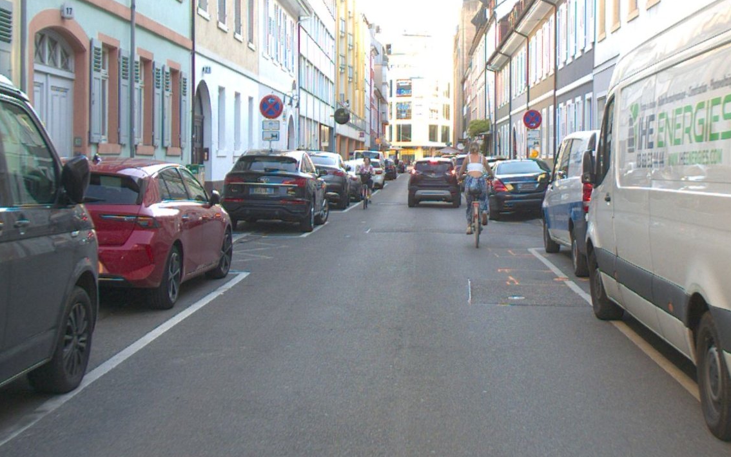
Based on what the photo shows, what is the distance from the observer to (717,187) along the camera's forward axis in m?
5.52

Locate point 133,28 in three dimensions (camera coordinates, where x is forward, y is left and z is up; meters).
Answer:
(21.16, 4.65, 3.84)

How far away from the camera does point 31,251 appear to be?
610 cm

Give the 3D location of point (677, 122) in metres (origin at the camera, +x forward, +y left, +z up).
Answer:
(6.49, -1.99, 0.64)

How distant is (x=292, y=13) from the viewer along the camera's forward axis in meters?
46.9

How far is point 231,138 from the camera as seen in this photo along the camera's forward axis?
32.3 meters

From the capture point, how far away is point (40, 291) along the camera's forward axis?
6186 millimetres

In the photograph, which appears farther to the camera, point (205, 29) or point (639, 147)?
point (205, 29)

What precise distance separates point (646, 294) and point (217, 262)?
20.7 ft

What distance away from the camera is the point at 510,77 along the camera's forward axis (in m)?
63.8

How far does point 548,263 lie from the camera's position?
15319 mm

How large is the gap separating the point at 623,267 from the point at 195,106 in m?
19.7

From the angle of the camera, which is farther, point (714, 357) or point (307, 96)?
point (307, 96)

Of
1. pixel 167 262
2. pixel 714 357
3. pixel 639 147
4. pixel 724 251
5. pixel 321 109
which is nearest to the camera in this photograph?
pixel 724 251

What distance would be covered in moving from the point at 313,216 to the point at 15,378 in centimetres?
1580

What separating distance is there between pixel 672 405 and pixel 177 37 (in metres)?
20.0

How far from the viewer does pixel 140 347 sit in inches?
345

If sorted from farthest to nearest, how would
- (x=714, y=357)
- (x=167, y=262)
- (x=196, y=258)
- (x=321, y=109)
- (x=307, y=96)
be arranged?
(x=321, y=109), (x=307, y=96), (x=196, y=258), (x=167, y=262), (x=714, y=357)

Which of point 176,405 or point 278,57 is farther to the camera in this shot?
point 278,57

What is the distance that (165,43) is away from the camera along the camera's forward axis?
78.5 feet

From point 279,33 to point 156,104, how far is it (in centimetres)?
2020

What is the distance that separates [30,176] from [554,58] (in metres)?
39.3

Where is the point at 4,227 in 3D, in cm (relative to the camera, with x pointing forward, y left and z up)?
(566, 189, 1)
